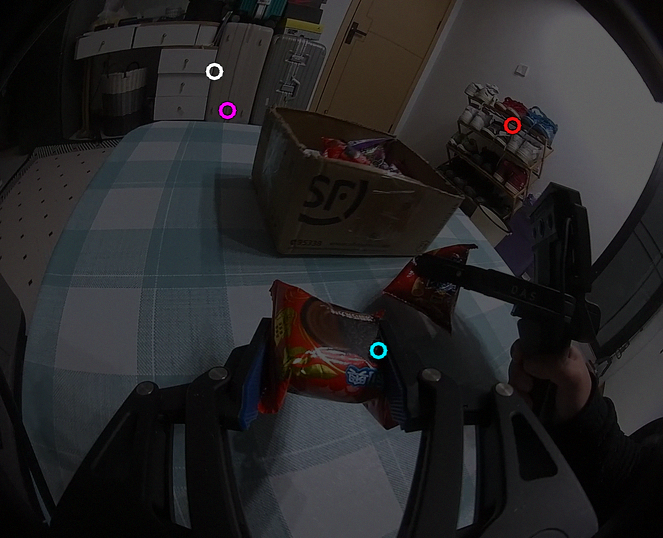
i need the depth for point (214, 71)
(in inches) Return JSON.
{"estimate_in": 44}
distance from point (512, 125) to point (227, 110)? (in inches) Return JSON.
{"estimate_in": 79}
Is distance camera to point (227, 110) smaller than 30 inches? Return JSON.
{"estimate": false}
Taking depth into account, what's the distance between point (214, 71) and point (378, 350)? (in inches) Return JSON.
{"estimate_in": 68}
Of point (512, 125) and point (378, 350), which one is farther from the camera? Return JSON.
{"estimate": "point (512, 125)"}
